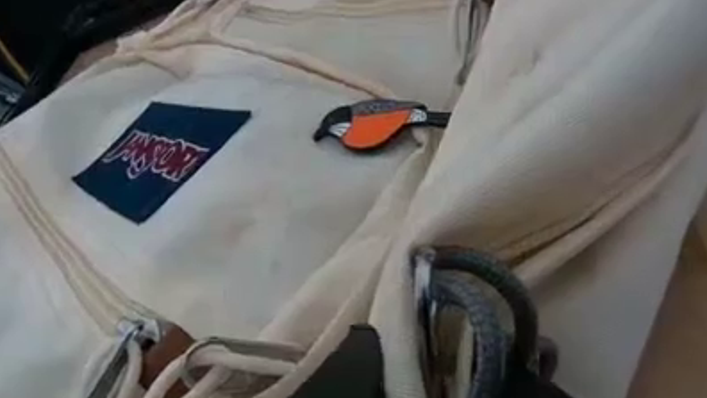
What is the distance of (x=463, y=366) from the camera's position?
84mm

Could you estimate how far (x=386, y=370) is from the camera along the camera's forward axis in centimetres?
8.5

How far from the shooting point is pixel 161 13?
62.5cm

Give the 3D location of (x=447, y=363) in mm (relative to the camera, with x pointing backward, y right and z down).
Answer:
(-88, 14, 25)

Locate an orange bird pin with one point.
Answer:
[374,124]

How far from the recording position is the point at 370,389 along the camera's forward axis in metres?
0.07

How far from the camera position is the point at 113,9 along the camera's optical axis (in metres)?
0.67

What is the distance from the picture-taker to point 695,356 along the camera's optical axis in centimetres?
16.6

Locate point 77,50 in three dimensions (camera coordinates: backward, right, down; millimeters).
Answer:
(-666, -314, -168)

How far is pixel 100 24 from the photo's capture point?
0.66 meters

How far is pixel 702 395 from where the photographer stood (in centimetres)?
15.7
